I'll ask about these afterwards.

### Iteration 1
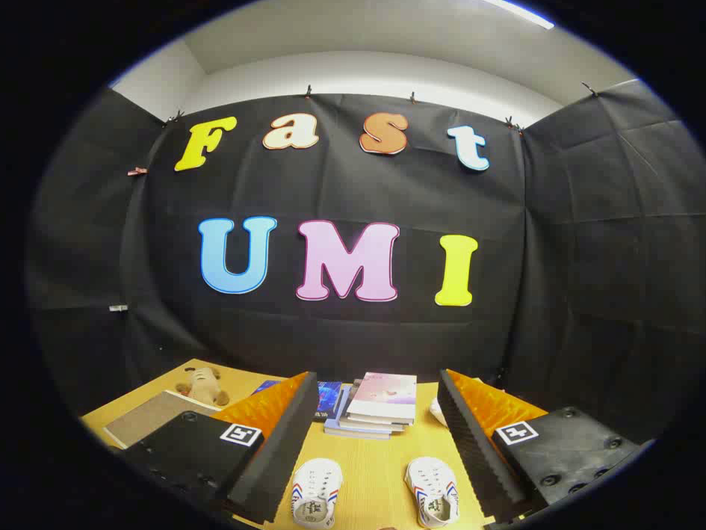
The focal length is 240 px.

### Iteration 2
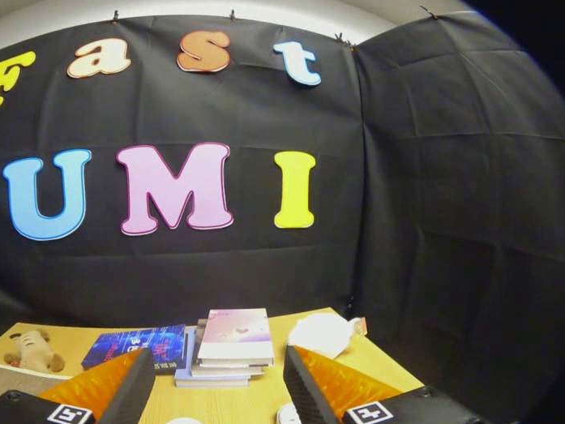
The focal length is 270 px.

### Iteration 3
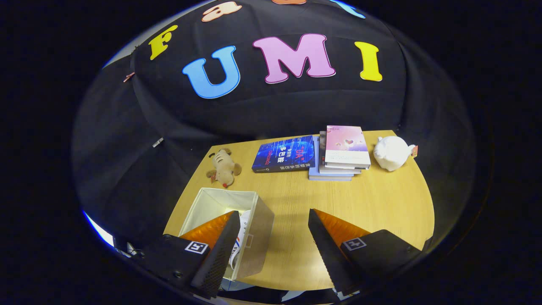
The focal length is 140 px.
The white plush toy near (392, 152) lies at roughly three hundred seventy-six millimetres from the camera.
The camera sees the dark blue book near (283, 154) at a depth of five hundred eighty-seven millimetres.
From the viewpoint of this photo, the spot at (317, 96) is six hundred twenty-six millimetres away.
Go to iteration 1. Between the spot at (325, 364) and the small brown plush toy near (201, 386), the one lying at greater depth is the spot at (325, 364).
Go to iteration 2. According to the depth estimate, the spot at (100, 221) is six hundred eighty millimetres from the camera.
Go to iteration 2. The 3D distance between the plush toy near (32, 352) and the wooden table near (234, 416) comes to five hundred thirty-two millimetres.
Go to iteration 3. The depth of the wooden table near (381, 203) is three hundred forty-five millimetres.
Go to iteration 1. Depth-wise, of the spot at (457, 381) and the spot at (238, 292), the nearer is the spot at (457, 381).
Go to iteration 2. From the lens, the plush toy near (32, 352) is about three hundred thirty-seven millimetres away.
